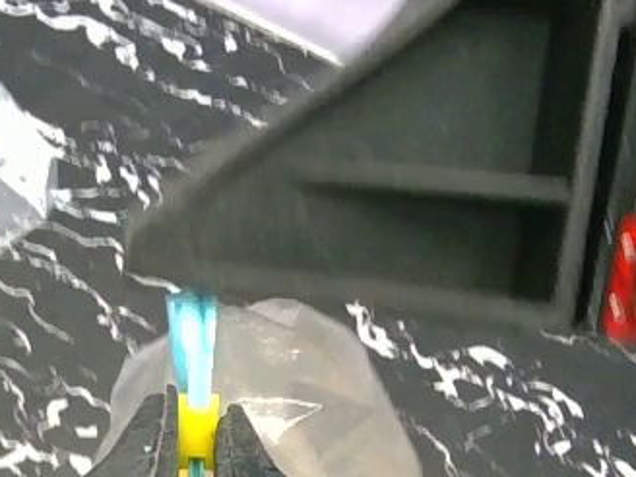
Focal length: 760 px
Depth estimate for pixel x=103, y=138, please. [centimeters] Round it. I'd estimate 53 centimeters.
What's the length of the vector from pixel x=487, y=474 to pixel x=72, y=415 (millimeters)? My estimate is 237 millimeters.
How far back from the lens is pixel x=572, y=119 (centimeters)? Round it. Roughly 14 centimeters from the viewpoint.
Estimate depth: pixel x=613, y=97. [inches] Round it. Close to 5 inches.
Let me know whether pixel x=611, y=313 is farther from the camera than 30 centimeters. no
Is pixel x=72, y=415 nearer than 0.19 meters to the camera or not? no
